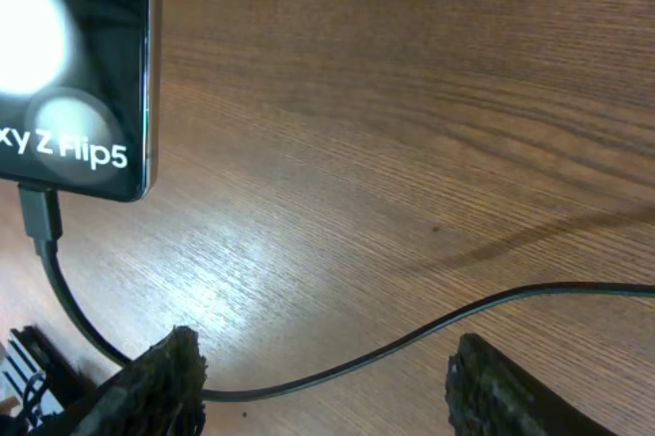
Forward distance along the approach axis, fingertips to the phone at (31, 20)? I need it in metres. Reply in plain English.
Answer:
The approach-axis offset between the TCP and the phone at (31, 20) is 0.043 m.
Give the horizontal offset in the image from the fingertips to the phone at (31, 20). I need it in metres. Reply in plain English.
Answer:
The sideways correction needed to align the end effector with the phone at (31, 20) is 0.074 m left.
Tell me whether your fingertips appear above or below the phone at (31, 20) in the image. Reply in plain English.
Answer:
In the image, the fingertips are below the phone at (31, 20).
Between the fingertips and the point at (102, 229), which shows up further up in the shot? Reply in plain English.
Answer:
In the shot, the point at (102, 229) appears further up.
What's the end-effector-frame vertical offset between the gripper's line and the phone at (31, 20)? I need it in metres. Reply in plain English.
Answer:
According to the wrist camera, the phone at (31, 20) sits relative to the claw's center line at 0.065 m up.
